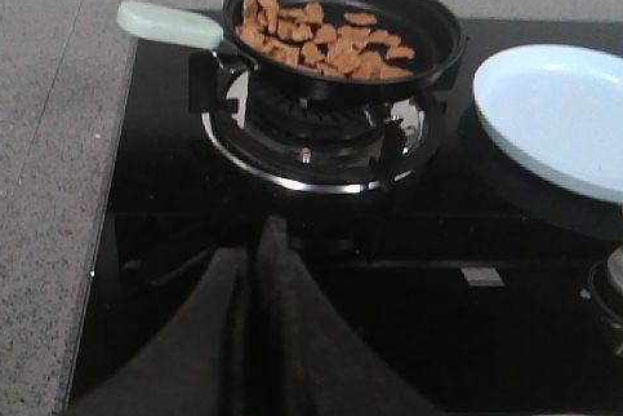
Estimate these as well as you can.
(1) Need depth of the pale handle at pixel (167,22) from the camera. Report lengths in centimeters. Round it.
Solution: 36 cm
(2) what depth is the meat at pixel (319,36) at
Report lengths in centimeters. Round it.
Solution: 44 cm
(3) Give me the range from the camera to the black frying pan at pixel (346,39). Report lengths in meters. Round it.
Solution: 0.43 m
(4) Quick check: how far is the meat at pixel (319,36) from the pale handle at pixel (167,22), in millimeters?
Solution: 129 mm
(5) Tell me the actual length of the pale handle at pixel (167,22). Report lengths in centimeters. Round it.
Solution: 6 cm
